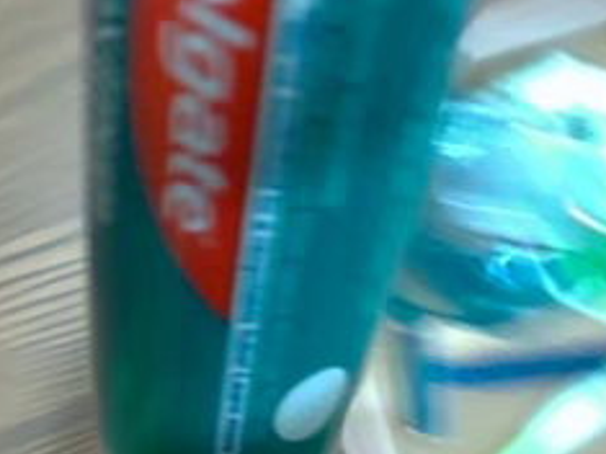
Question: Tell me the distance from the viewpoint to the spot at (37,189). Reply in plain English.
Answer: Close to 349 mm.

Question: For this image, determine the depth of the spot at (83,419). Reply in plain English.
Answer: 343 mm or so.

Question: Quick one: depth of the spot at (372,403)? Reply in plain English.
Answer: Estimated at 359 mm.

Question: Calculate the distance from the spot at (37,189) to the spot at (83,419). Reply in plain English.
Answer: Just about 100 mm.

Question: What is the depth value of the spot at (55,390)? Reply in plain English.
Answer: Approximately 342 mm.

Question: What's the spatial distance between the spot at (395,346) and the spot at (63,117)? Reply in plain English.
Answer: Estimated: 173 mm.

